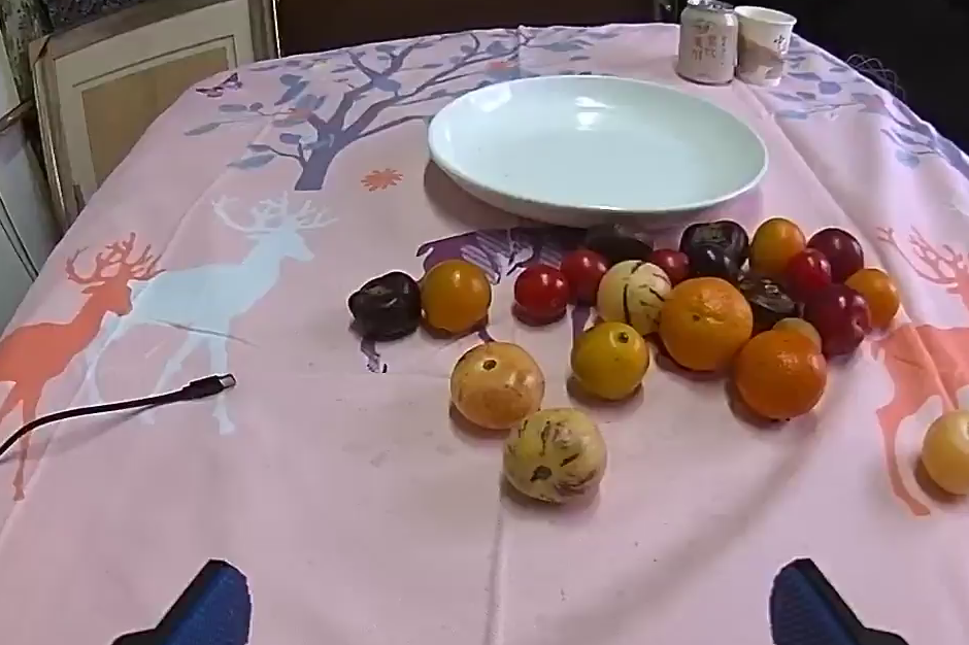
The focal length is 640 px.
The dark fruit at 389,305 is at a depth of 337 millimeters.
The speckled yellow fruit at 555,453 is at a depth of 248 millimeters.
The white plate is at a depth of 489 millimeters.
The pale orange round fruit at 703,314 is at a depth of 296 millimeters.
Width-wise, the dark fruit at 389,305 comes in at 39 millimeters.
